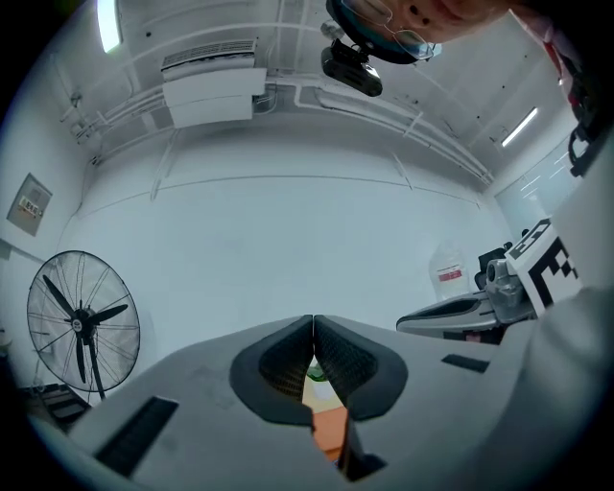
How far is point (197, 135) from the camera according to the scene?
115.0 centimetres

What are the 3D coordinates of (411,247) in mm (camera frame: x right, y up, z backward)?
(850, -23, -1066)

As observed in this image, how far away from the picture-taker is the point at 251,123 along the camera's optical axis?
136.8cm

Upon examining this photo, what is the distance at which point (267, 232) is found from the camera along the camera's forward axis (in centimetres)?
87.7

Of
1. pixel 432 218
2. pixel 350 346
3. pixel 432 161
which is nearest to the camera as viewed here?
pixel 350 346

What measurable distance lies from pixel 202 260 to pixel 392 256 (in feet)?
4.166

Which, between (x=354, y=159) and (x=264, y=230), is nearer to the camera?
(x=264, y=230)

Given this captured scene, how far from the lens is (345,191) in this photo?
1.150 m

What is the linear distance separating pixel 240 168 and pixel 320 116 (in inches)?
59.04

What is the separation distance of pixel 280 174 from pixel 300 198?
29.2cm

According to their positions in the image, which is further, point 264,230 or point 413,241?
point 413,241

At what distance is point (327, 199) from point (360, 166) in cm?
67.1

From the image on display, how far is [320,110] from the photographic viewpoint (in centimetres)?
152.8

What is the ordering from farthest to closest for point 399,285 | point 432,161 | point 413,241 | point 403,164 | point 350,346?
point 432,161, point 403,164, point 413,241, point 399,285, point 350,346

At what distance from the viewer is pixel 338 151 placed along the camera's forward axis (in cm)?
138.3

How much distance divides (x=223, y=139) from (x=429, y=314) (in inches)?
73.87

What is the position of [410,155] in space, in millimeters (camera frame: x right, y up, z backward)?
(1598, 1421, -1806)

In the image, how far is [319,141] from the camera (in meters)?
1.400

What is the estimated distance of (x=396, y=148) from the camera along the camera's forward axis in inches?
70.57

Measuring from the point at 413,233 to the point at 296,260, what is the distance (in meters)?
1.071

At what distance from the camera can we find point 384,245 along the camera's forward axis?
1013 mm

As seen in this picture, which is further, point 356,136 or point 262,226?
point 356,136

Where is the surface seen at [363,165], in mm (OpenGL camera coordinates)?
(569, 845, -1366)
